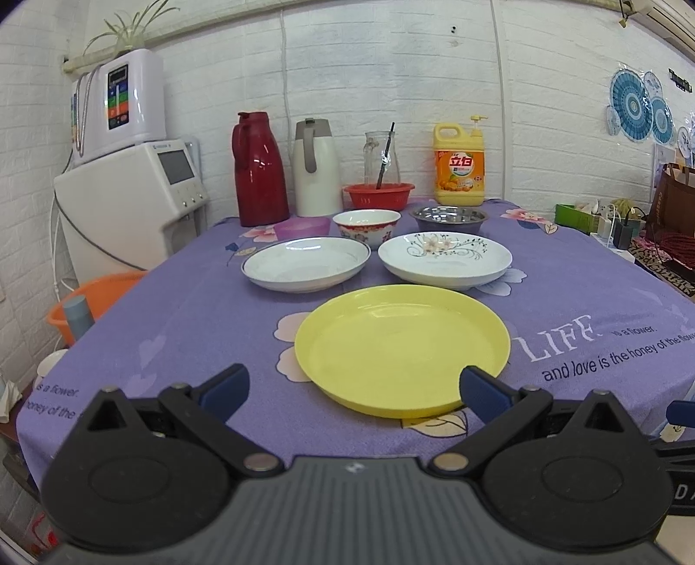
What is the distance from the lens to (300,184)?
2.568ft

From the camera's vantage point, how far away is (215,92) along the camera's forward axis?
0.778 meters

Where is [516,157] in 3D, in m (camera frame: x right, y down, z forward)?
(0.514, -0.429, 0.907)

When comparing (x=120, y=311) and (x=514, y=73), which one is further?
(x=514, y=73)

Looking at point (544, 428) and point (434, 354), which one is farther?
point (434, 354)

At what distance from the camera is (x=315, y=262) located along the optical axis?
467mm

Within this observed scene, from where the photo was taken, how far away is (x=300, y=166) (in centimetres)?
76.0

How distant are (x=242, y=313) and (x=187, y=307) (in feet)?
0.288

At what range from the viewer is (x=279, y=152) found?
791 millimetres

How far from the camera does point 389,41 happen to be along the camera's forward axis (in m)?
0.748

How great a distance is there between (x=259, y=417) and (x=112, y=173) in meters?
0.811

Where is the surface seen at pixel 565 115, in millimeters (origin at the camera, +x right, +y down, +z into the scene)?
(721, -606, 839)

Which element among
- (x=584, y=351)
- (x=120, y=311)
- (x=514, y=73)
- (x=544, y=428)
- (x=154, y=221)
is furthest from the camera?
(x=514, y=73)

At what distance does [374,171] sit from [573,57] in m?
0.908

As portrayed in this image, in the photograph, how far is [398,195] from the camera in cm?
77.5

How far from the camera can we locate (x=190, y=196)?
2.565 ft

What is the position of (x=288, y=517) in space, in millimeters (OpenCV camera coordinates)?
(-12, 38, 44)

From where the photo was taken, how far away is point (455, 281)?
0.341 m

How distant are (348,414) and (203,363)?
0.149 meters

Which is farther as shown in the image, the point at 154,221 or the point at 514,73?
the point at 514,73

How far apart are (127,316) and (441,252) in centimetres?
46.5

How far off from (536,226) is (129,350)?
29.13 inches

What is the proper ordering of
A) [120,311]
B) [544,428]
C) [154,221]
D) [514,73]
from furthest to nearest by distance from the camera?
[514,73] → [154,221] → [120,311] → [544,428]
